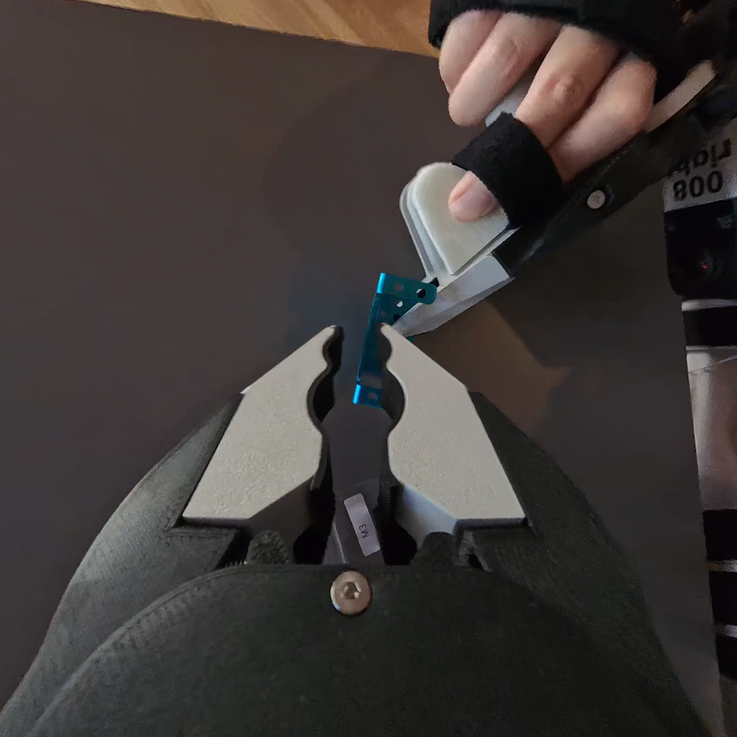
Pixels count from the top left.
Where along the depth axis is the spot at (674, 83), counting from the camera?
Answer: 4.6 in
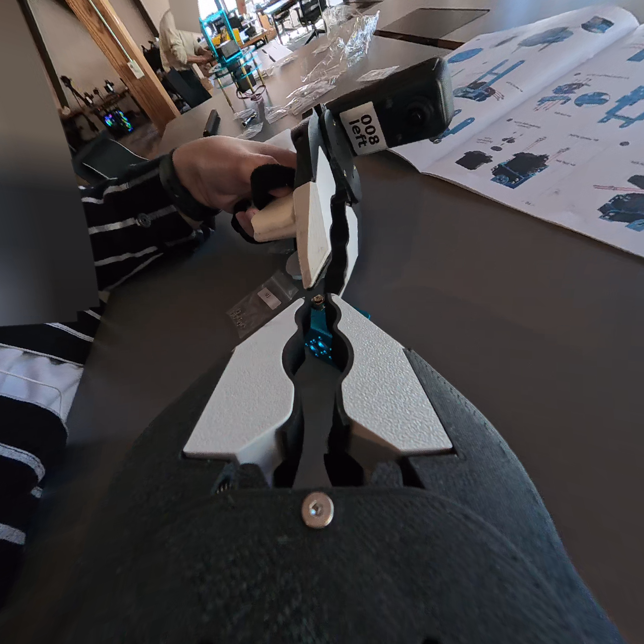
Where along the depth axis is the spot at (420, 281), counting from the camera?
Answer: 7.8 in
